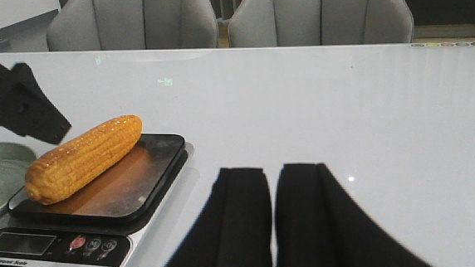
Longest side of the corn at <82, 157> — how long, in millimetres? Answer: 133 mm, roughly.
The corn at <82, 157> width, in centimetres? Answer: Something like 4.5 cm.
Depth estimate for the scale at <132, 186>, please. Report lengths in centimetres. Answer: The depth is 39.4 cm.
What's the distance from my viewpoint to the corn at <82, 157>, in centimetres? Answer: Its depth is about 39.2 cm.
